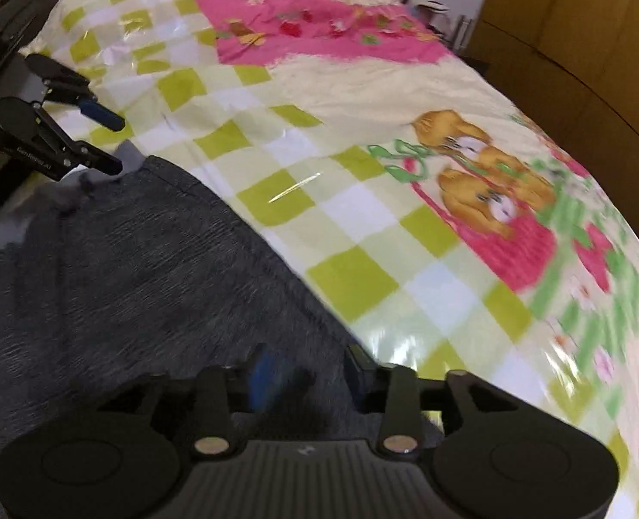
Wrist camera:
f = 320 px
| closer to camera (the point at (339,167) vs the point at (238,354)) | The point at (238,354) |
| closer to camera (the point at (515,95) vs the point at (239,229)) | The point at (239,229) |
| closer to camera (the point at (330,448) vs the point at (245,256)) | The point at (330,448) |
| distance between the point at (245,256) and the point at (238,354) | 80 millimetres |
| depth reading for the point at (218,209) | 263 millimetres |
